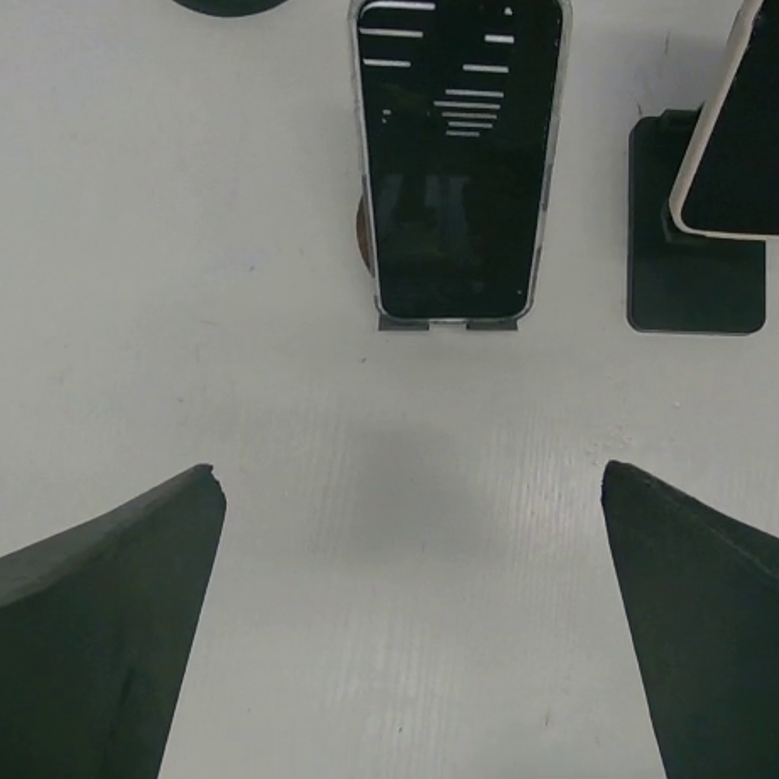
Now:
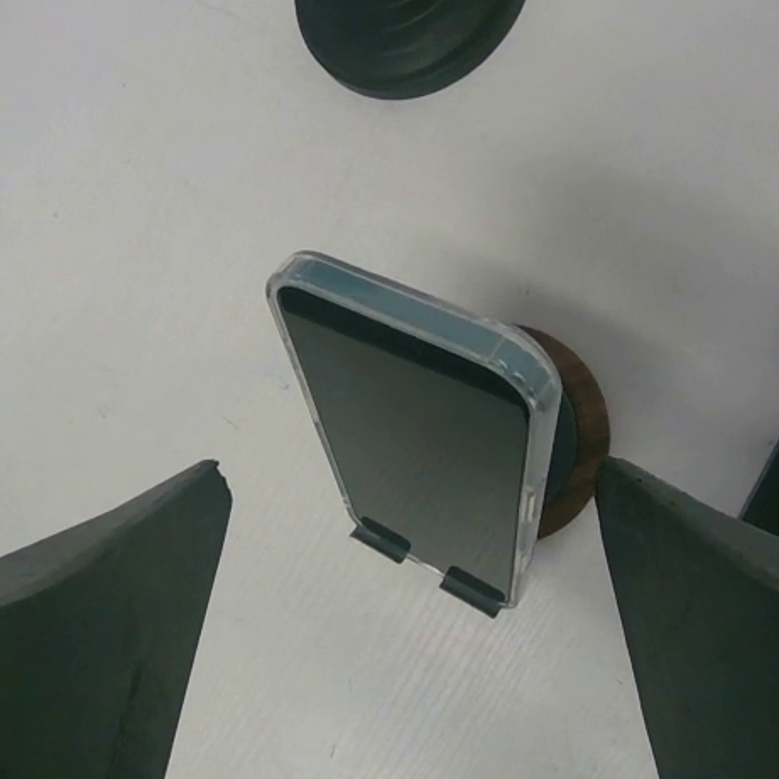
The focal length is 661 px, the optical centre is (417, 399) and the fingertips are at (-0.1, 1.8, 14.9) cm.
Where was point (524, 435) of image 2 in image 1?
[556, 57]
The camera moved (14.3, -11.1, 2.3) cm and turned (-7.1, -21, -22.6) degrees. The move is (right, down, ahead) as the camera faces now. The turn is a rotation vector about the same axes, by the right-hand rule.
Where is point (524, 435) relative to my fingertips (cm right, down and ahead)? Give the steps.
In image 1: (556, 57)
Lens distortion: small
Without the rotation = (556, 57) rotated by (7.1, 21, 22.6) degrees = (1055, 19)
Disparity in x = 1055 - 524 = 531 px
Pixels from centre = 1055 - 417 = 638 px
Depth = (focal length * move right - pixels from centre * move ahead) / disparity = (661 * 14.3 - 638 * 2.3) / 531 = (9452.3 - 1467.4) / 531 = 7984.9 / 531 = 15.0 cm
Right of the camera = (x - centre x) * depth / focal length = (524 - 417) * 15.0 / 661 = 2.4 cm
Down from the camera = (y - centre y) * depth / focal length = (435 - 399) * 15.0 / 661 = 0.8 cm
From the fingertips = (right, down, depth) - fingertips = (2.4, 0.8, 15.0) - (-0.1, 1.8, 14.9) = (2.5, -1.0, 0.1) cm
Between the fingers? maybe
